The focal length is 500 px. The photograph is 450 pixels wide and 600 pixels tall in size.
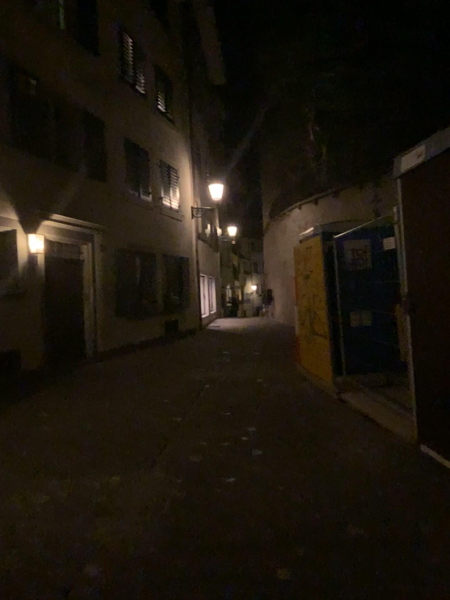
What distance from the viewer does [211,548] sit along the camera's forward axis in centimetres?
295

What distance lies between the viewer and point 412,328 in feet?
13.3

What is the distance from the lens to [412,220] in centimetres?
387

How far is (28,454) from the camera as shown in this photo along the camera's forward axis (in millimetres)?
4617

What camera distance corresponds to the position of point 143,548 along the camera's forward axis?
301 centimetres

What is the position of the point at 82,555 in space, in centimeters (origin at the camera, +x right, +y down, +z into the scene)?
(-84, 156, 298)

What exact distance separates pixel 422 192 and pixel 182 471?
294 centimetres

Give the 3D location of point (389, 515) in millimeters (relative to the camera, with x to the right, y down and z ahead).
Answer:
(1043, 1404, 3170)

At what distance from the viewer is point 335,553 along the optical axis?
2.79m

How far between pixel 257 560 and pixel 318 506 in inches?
29.1

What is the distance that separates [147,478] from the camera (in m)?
4.08

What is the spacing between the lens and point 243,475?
13.2 ft

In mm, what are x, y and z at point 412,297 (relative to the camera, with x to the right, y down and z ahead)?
(1512, 34, 4023)

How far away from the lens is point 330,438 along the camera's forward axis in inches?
192
